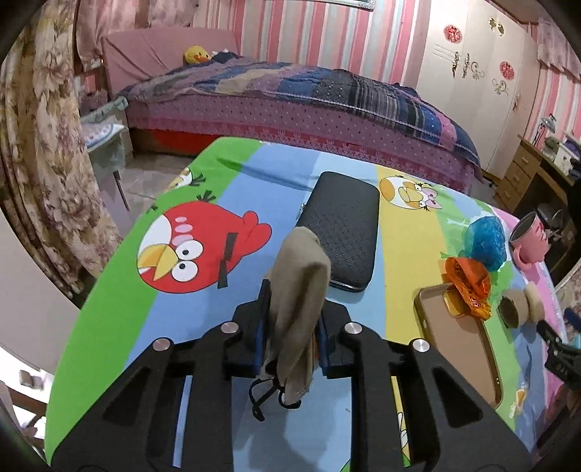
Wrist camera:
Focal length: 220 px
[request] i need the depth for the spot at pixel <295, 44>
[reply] ~2.065 metres
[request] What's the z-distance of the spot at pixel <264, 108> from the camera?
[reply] ~0.910 metres
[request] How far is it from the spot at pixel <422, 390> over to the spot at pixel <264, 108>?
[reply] ~1.068 metres
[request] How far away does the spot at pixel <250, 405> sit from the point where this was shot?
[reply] ~0.113 metres
